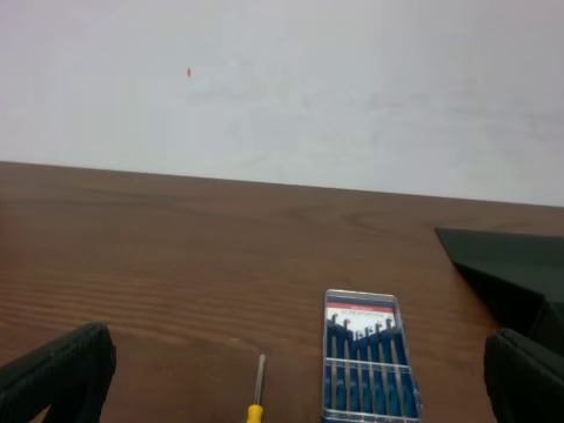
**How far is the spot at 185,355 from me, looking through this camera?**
Approximately 32 cm.

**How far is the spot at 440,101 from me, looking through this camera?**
Approximately 54 cm.

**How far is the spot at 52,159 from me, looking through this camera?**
Approximately 67 cm.

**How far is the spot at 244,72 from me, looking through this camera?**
Approximately 56 cm.

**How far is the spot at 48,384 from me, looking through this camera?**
Approximately 7 cm.

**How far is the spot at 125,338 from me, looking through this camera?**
Approximately 33 cm.

